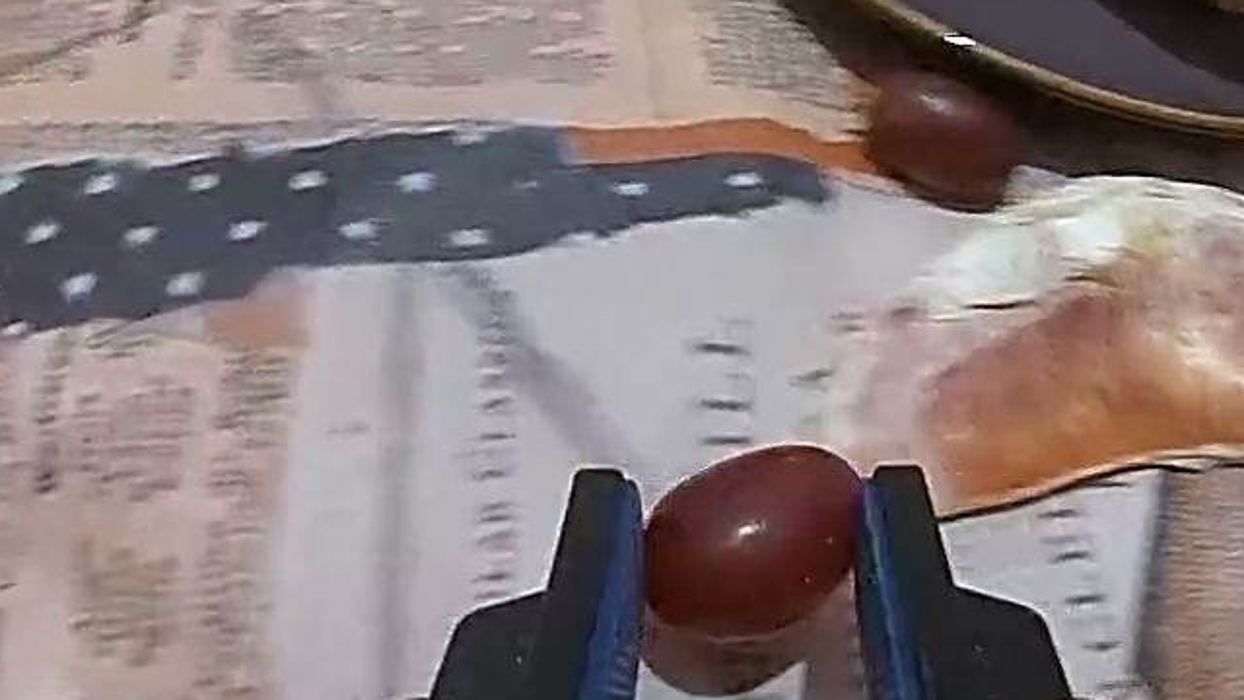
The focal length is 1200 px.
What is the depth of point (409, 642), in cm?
13.0
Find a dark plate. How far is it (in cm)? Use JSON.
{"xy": [1068, 32], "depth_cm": 22.3}
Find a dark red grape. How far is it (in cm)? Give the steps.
Position in the image: (751, 560)
Edge pixels: (753, 450), (753, 640)
Span in pixels = 640 - 450 = 190 px
Real span ≈ 2.0 cm
Distance from the camera = focal length × real span / span in pixels = 1200 × 2.0 / 190 = 12.6 cm
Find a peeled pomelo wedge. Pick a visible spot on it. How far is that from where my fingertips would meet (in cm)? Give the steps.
Where the fingertips would meet: pixel (755, 516), depth ≈ 13.1 cm
Peeled pomelo wedge: pixel (1165, 362), depth ≈ 16.6 cm
Ahead = object depth - fingertip depth = 16.6 - 13.1 = 3.5 cm
Right of the fingertips ≈ 5.9 cm
Down from the fingertips ≈ -1.2 cm
Straight-line distance = √(ahead² + right² + down²) = √(3.5² + 5.9² + (-1.2)²) = 7.0 cm
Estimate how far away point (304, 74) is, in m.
0.180
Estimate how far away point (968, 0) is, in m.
0.225
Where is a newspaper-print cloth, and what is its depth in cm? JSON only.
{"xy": [135, 41], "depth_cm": 17.8}
